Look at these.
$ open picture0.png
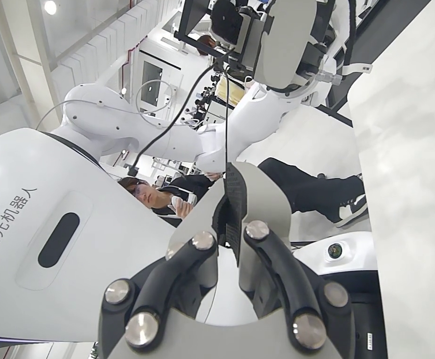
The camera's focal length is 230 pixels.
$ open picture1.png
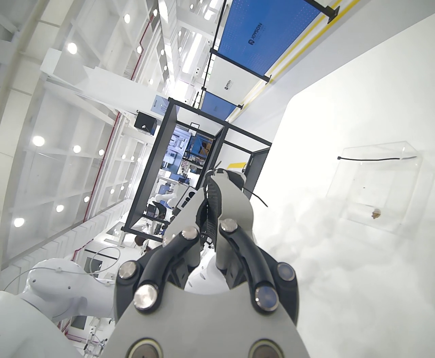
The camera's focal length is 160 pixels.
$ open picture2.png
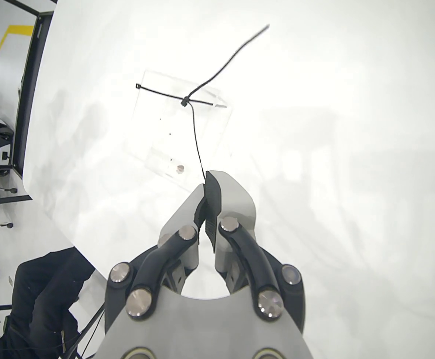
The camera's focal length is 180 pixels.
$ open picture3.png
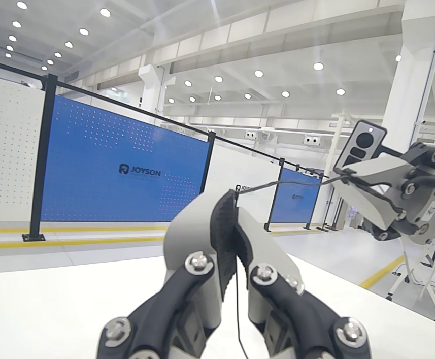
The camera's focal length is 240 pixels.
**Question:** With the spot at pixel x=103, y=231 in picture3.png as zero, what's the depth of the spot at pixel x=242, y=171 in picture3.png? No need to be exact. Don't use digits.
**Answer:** Four feet

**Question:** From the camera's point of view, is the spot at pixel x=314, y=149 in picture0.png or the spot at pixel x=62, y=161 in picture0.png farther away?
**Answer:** The spot at pixel x=314, y=149 in picture0.png

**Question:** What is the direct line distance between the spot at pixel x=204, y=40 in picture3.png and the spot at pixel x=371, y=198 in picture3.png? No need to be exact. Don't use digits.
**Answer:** Eighteen feet

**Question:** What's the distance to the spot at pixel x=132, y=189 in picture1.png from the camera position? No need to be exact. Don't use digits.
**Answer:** Eighteen feet

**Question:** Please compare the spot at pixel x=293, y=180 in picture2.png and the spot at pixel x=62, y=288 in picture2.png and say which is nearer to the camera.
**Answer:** The spot at pixel x=293, y=180 in picture2.png

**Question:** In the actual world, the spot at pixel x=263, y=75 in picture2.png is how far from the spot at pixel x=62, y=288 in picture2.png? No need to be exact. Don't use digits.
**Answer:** Four feet

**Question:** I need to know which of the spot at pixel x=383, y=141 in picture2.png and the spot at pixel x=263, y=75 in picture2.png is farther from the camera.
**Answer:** The spot at pixel x=263, y=75 in picture2.png

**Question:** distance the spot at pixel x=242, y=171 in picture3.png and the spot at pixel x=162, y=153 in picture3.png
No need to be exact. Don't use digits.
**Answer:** Four feet

